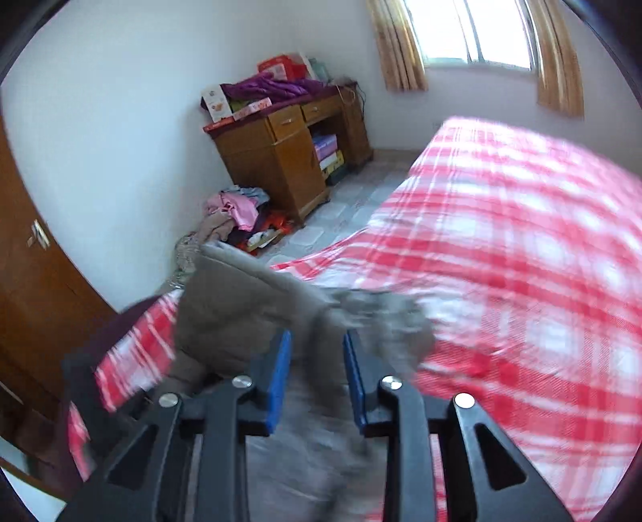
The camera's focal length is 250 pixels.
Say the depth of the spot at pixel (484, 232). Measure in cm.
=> 34.8 cm
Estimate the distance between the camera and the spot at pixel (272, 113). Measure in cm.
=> 111.2 cm
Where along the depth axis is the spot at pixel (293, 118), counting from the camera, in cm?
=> 123.4 cm
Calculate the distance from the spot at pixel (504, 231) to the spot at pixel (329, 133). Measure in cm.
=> 174.3 cm
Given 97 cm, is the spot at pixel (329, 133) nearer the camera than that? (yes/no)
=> no
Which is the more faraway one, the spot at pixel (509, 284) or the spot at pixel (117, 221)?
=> the spot at pixel (117, 221)
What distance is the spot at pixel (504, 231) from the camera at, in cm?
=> 33.6 cm
